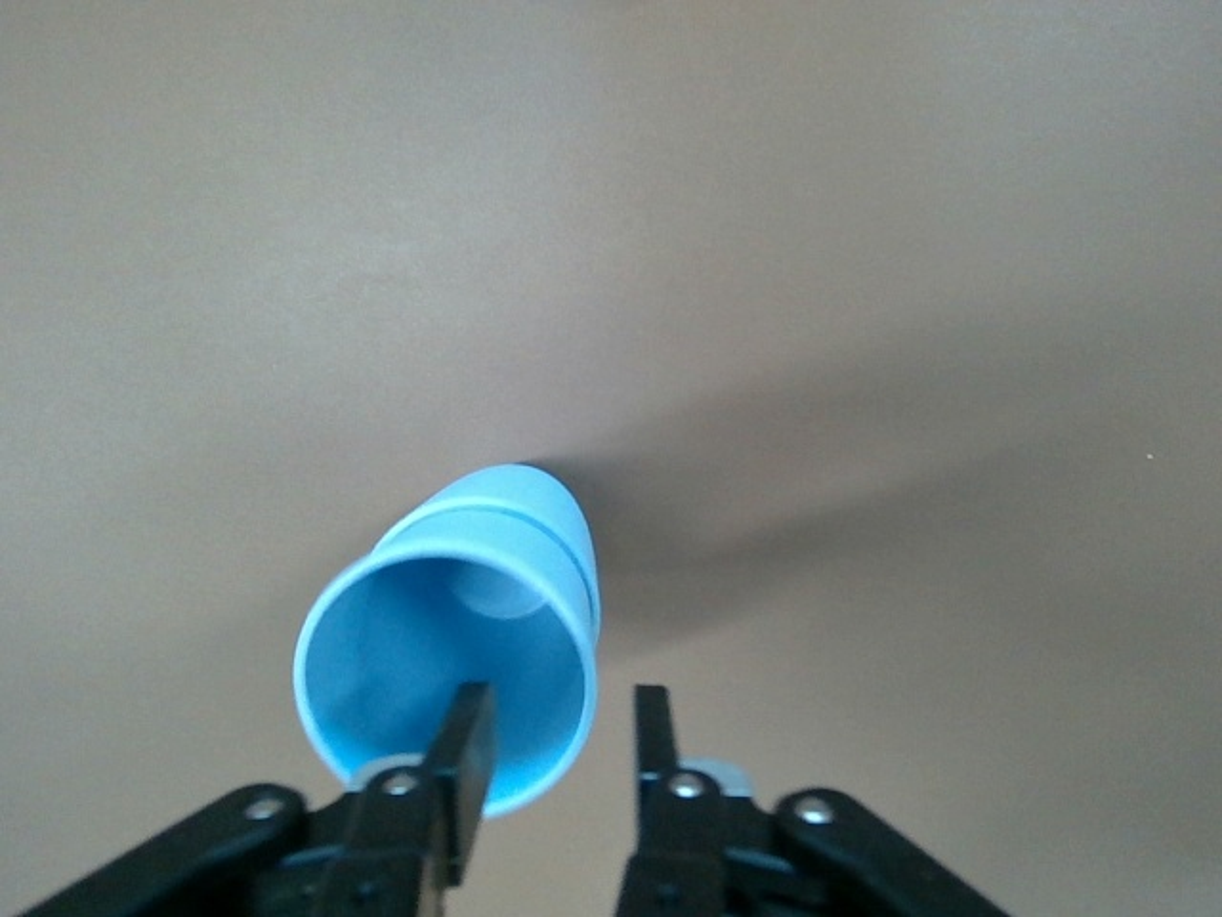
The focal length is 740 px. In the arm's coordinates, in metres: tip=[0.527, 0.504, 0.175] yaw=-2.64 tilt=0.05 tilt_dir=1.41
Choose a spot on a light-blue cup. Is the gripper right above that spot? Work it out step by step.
Light-blue cup: at (478, 591)
Where the gripper would land: (574, 685)
Gap right in the picture ≈ -0.050 m
Gap up in the picture ≈ -0.017 m, ignoring height (the point only appears above the landing spot because of the viewpoint)
Picture right, in the arm's axes = (cos(yaw), sin(yaw)) = (cos(-2.64), sin(-2.64)) = (-0.877, -0.481)
Picture up, in the arm's axes = (-sin(yaw), cos(yaw)) = (0.481, -0.877)
Move = gap right × picture right + gap up × picture up = -0.050 × (-0.877, -0.481) + (-0.017) × (0.481, -0.877) = (0.036, 0.039) m
Goal = tip + move = (0.527, 0.504) + (0.036, 0.039) = (0.563, 0.543) m
Distance to move = √(0.036² + 0.039²) = 0.053 m
Lined up (within 0.02 m)? 0.053 ≥ 0.02, so no
